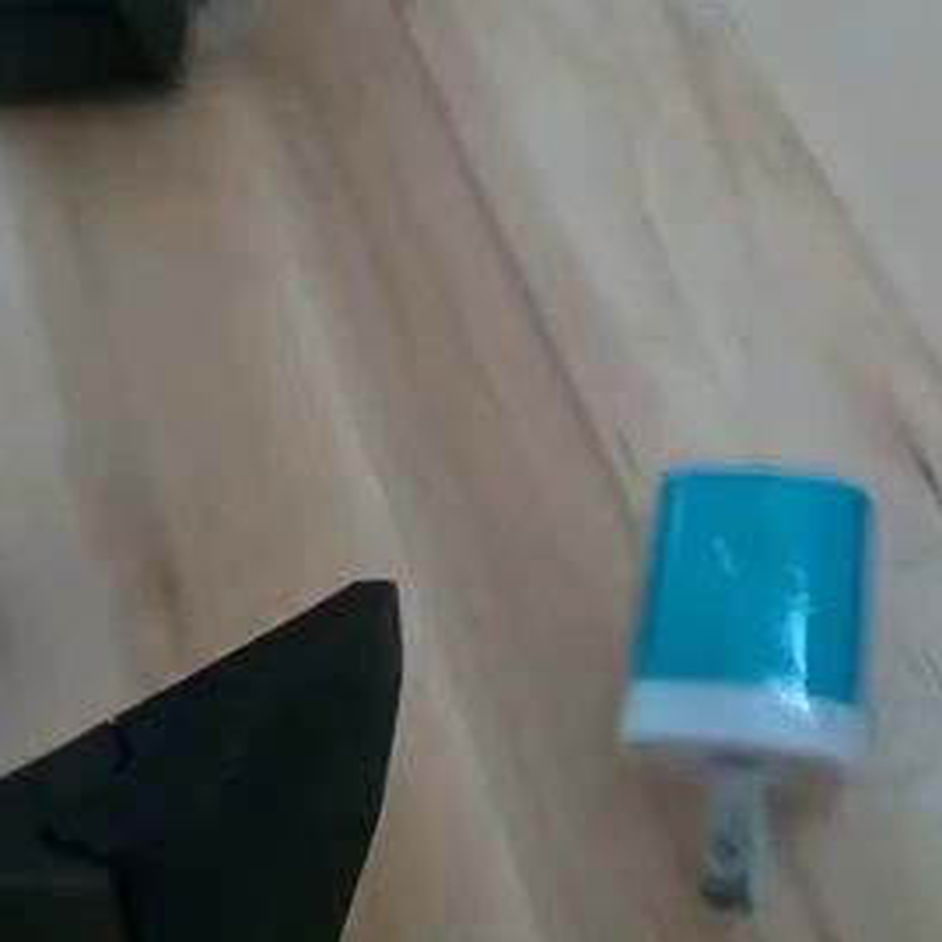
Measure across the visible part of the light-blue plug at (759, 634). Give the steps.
Real span ≈ 5.9 cm
Opposite edges: (718, 908), (784, 472)
Apparent span = √((784 - 718)² + (908 - 472)²) = 441 px
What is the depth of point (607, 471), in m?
0.175
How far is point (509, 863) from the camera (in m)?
0.152
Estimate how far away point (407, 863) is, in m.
0.153
